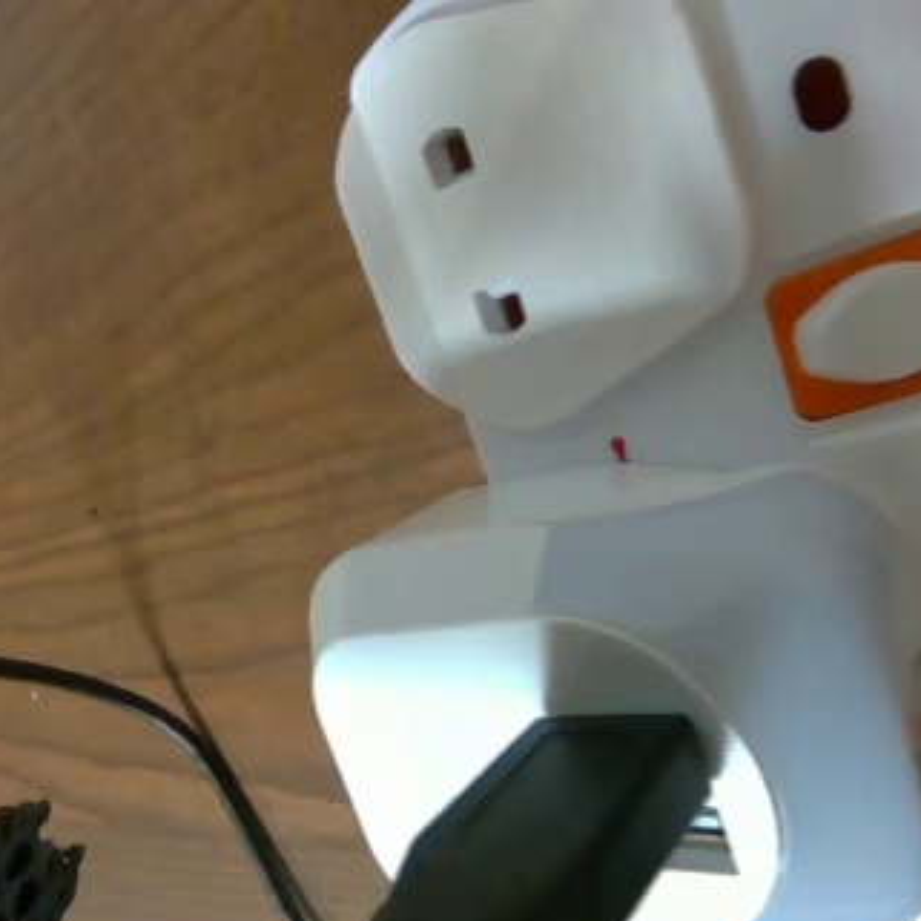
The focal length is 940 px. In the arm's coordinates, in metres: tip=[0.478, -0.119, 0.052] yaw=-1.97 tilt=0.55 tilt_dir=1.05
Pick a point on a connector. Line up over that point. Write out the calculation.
Connector: pixel (535, 862)
Going straight down, the gripper lands at: (688, 615)
Error right in the image ≈ 0.017 m, after correcting for the viewing angle (in raw pixels, the point is left of the landing spot)
Error up in the image ≈ 0.021 m, after correcting for the viewing angle (in raw pixels, the point is below the landing spot)
Image right, in the arm's axes = (cos(yaw), sin(yaw)) = (cos(-1.97), sin(-1.97)) = (-0.389, -0.921)
Image up, in the arm's axes = (-sin(yaw), cos(yaw)) = (0.921, -0.389)
Move = error right × image right + error up × image up = 0.017 × (-0.389, -0.921) + 0.021 × (0.921, -0.389) = (0.013, -0.024) m
Goal = tip + move = (0.478, -0.119) + (0.013, -0.024) = (0.491, -0.143) m
Distance to move = √(0.013² + (-0.024)²) = 0.027 m
Already lined up (within 0.02 m)? 0.027 ≥ 0.02, so no
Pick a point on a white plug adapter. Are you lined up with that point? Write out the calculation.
White plug adapter: pixel (540, 196)
Going straight down, the gripper lands at: (688, 615)
Error right in the image ≈ -0.010 m
Error up in the image ≈ 0.063 m
Image right, in the arm's axes = (cos(yaw), sin(yaw)) = (cos(-1.97), sin(-1.97)) = (-0.389, -0.921)
Image up, in the arm's axes = (-sin(yaw), cos(yaw)) = (0.921, -0.389)
Move = error right × image right + error up × image up = -0.010 × (-0.389, -0.921) + 0.063 × (0.921, -0.389) = (0.062, -0.015) m
Goal = tip + move = (0.478, -0.119) + (0.062, -0.015) = (0.540, -0.134) m
Distance to move = √(0.062² + (-0.015)²) = 0.064 m
Lined up (within 0.02 m)? 0.064 ≥ 0.02, so no
